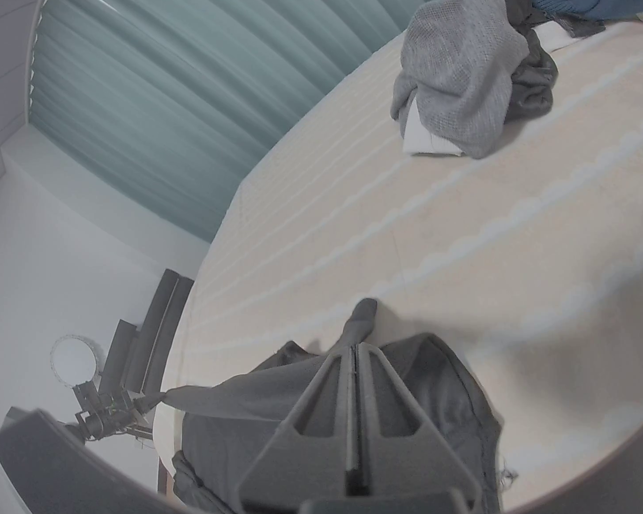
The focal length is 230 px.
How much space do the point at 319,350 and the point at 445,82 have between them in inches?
11.69

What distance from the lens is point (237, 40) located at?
2.950 feet

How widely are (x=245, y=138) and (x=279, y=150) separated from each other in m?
0.630

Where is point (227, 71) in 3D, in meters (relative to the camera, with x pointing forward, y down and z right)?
(1.050, -1.068, -0.592)

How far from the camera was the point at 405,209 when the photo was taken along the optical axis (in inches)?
9.13

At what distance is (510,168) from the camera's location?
0.150 m

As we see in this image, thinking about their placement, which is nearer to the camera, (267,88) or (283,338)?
(283,338)

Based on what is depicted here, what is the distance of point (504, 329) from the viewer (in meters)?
0.118

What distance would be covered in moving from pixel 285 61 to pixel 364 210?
1.264 metres

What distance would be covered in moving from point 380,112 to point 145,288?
8.047 feet

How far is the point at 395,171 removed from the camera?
10.72 inches

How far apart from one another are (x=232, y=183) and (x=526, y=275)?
1972mm

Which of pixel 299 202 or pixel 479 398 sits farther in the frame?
pixel 299 202

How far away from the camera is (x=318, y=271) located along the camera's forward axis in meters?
0.306

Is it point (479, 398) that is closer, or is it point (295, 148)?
point (479, 398)

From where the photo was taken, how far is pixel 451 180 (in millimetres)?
198

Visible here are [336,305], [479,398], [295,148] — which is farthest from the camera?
[295,148]

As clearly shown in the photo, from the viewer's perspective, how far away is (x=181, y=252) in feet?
7.385

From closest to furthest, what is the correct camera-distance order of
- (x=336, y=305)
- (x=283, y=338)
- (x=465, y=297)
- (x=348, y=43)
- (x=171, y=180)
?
(x=465, y=297) < (x=336, y=305) < (x=283, y=338) < (x=348, y=43) < (x=171, y=180)

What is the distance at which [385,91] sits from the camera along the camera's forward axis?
43.5 centimetres

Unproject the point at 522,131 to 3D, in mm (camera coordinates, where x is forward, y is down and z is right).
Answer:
(147, -117, 192)

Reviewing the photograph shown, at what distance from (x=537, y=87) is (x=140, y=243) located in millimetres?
2696

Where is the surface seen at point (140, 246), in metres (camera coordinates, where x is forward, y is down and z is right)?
(1.938, -0.055, -1.776)
